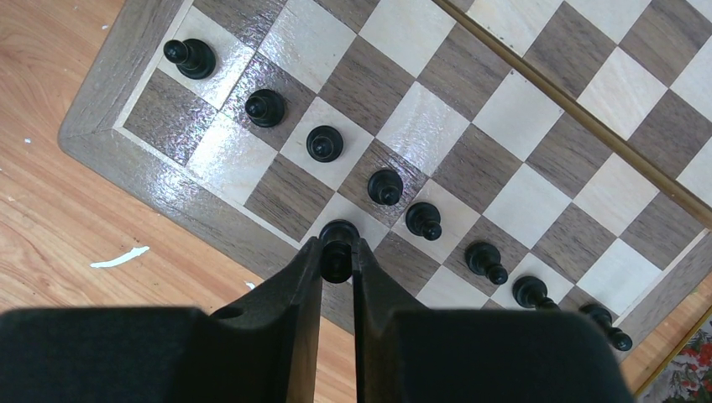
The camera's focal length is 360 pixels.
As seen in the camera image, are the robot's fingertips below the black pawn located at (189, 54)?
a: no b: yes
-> b: yes
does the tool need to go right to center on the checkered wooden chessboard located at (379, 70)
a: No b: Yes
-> b: Yes
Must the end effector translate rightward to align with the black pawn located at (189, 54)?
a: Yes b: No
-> b: No
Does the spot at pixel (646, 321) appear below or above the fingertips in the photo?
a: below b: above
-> a: below
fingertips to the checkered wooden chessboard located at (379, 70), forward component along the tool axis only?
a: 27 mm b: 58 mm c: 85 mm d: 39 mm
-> b: 58 mm
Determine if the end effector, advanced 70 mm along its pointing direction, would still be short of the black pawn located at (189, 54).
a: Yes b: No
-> b: No
